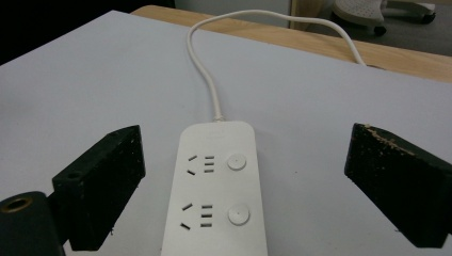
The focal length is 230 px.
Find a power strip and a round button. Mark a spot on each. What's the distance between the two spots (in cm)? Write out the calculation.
Power strip: at (215, 226), depth: about 15.0 cm
Round button: at (239, 210), depth: about 15.4 cm
Gap across the image: about 1.8 cm
Depth gap = 15.4 - 15.0 = 0.4 cm
Distance = sqrt(gap across the image^2 + depth gap^2) = sqrt(1.8^2 + 0.4^2) = 1.8 cm
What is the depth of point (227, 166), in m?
0.179
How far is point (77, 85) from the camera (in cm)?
34.3
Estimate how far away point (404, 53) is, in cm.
32.8
